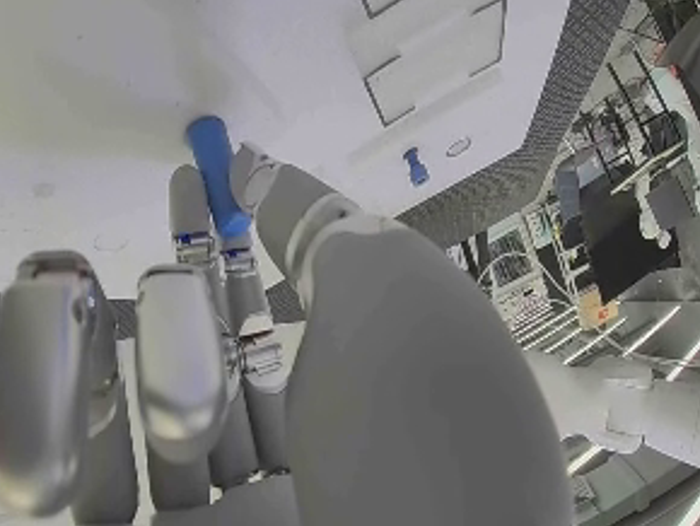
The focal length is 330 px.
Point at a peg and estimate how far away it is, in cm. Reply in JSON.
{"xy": [211, 174], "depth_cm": 12.7}
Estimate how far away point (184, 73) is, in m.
0.11
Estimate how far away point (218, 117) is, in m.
0.14
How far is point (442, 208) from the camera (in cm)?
38.8
